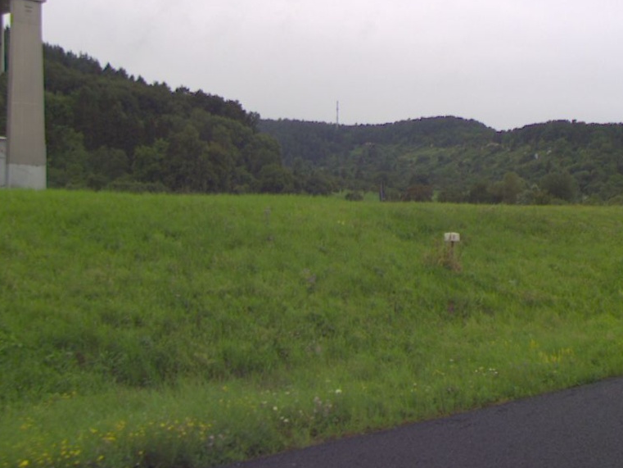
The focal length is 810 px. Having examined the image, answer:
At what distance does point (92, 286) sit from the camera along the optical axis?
10.1 meters

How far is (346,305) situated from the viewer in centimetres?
1148

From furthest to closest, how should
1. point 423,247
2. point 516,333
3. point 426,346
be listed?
1. point 423,247
2. point 516,333
3. point 426,346

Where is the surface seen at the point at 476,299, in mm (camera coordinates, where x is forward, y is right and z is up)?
(13399, 2703, -1036)

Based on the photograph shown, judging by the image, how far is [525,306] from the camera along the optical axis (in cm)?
1361

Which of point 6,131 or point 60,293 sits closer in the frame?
point 60,293

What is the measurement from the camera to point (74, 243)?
39.3 feet

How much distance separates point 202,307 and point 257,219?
19.4ft

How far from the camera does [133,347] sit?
874cm

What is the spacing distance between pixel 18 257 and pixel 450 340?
18.9 feet

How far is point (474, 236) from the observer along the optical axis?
18657 millimetres

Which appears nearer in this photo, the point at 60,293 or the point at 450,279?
the point at 60,293

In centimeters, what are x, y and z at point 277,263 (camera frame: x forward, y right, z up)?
(1315, -56, -46)

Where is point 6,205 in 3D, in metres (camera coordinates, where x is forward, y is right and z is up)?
(13.45, -5.10, 0.46)

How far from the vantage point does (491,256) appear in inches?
672

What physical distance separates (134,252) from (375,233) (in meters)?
5.92

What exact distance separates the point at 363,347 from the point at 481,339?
175cm

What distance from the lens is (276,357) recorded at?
9.44 meters

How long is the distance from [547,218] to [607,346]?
631 inches

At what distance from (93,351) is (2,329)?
37.5 inches

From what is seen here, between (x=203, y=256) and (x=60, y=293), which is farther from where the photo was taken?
(x=203, y=256)

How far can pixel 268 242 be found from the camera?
14252mm

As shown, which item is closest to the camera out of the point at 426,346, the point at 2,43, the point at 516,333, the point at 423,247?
the point at 426,346
